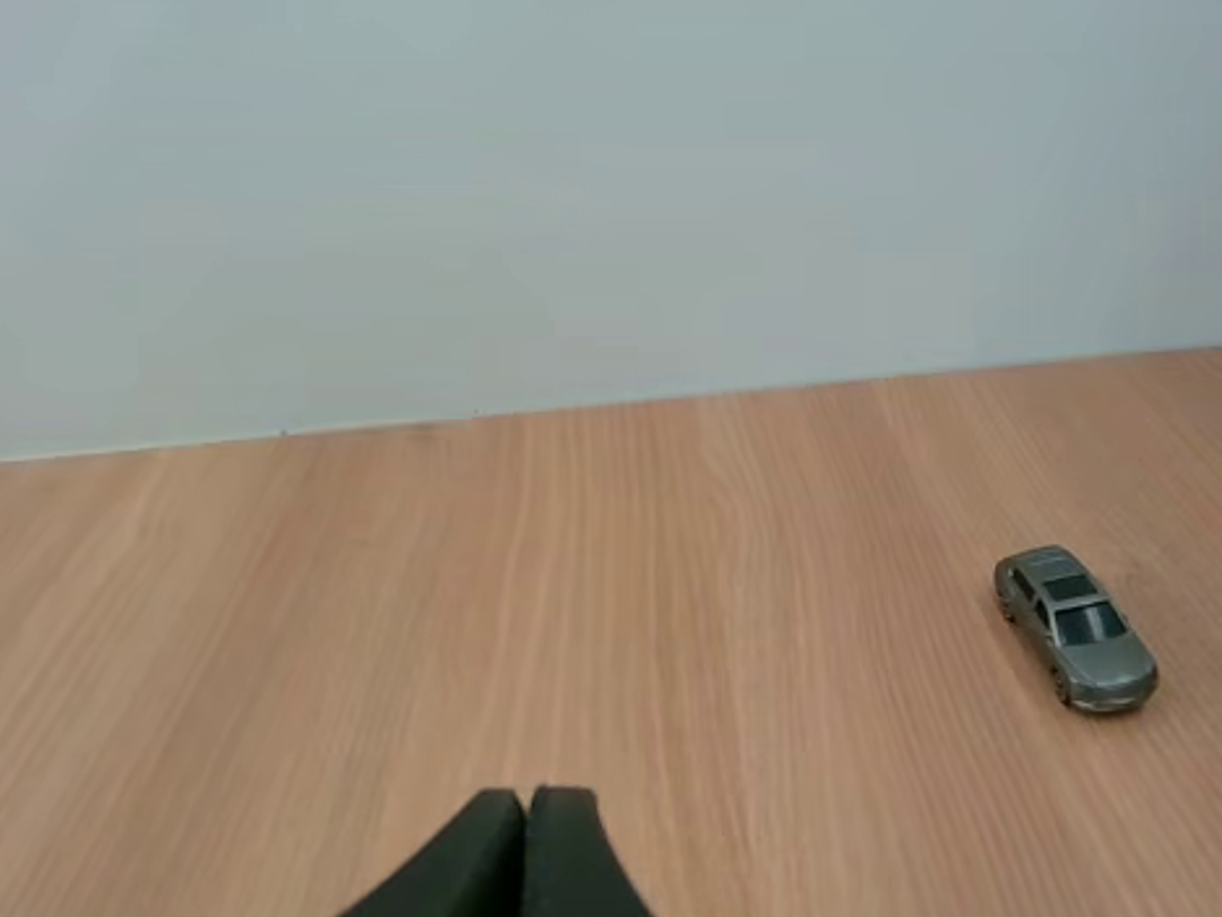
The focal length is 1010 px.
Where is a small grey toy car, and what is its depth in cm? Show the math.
Pixel: (1103, 673)
Edge pixels: (1039, 653), (1112, 604)
Size in pixels = sqrt((1112 - 1039)^2 + (653 - 604)^2) = 88 px
Actual size ≈ 2.7 cm
Depth = focal length * actual size / size in pixels = 1010 * 2.7 / 88 = 31.0 cm
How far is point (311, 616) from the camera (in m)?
0.369
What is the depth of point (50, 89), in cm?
39.9
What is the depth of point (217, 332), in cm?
46.3
